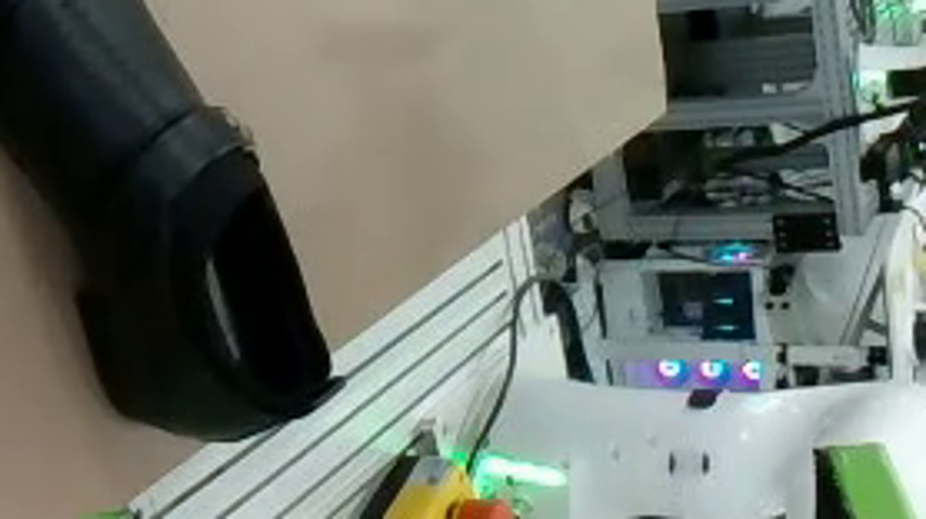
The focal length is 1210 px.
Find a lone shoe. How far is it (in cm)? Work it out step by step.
Pixel: (138, 168)
Endpoints: (25, 172), (198, 92)
Apparent span = √((198 - 25)² + (172 - 92)²) = 191 px
Actual span ≈ 7.7 cm
Distance from the camera = focal length × actual span / apparent span = 1210 × 7.7 / 191 = 48.8 cm
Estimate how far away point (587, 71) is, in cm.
96.6
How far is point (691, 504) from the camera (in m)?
0.97
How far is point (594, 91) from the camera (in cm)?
98.2
